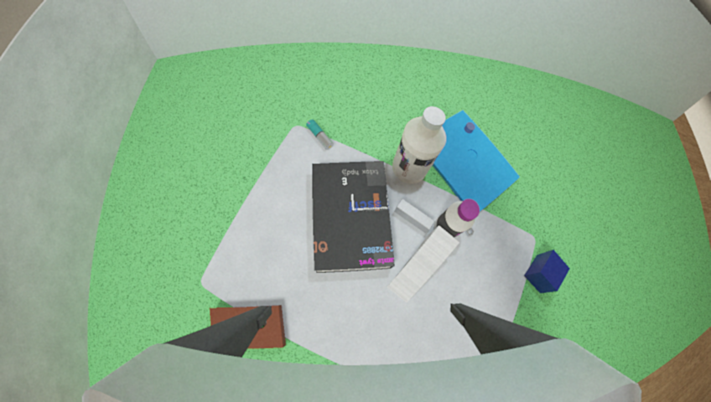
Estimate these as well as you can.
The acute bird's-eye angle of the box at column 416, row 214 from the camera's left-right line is 36 degrees.
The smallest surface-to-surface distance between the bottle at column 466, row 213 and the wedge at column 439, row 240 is 9 mm.
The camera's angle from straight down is 20 degrees.
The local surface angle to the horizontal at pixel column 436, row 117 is 0 degrees.
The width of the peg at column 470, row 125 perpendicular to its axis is 19 mm.
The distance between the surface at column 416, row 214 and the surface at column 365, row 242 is 96 mm.
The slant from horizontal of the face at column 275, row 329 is 0 degrees.
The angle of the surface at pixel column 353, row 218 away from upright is 90 degrees.
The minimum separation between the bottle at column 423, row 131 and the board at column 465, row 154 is 7 mm.
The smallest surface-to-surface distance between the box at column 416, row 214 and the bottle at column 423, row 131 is 41 mm.
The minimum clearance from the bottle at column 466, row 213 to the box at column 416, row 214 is 6 mm.
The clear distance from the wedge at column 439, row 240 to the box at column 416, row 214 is 5 mm.
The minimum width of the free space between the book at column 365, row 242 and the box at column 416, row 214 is 14 mm.
